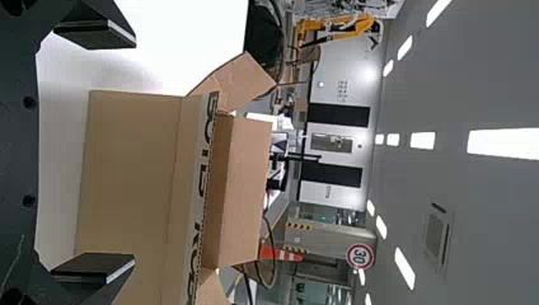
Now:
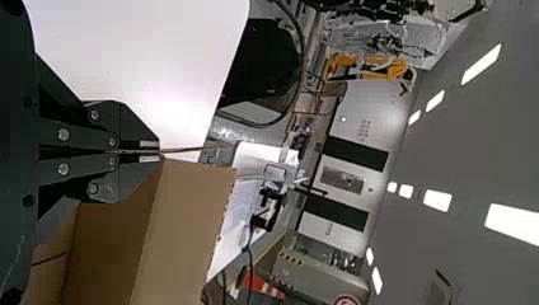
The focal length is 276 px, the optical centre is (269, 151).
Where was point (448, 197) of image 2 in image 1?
[432, 135]
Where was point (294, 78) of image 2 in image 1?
[279, 48]
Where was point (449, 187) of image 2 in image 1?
[431, 126]
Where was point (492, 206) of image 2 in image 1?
[471, 133]
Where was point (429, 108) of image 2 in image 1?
[400, 56]
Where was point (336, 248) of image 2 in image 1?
[338, 208]
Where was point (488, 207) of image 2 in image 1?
[468, 135]
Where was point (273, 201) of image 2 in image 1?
[282, 163]
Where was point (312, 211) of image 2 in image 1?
[309, 178]
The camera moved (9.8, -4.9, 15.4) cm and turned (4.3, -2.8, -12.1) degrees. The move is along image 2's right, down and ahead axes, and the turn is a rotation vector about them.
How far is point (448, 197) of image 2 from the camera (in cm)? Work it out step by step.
In image 1: (432, 135)
Lens distortion: small
Without the rotation = (432, 135) rotated by (-4.3, 2.8, 12.1) degrees = (449, 193)
Disparity in y = 193 - 197 = -4 px, too small to triangulate
Depth by eye ≈ 429.3 cm
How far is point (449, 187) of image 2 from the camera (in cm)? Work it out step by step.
In image 1: (431, 126)
Lens distortion: small
Without the rotation = (431, 126) rotated by (-4.3, 2.8, 12.1) degrees = (449, 183)
Disparity in y = 183 - 187 = -4 px, too small to triangulate
Depth by eye ≈ 440.1 cm
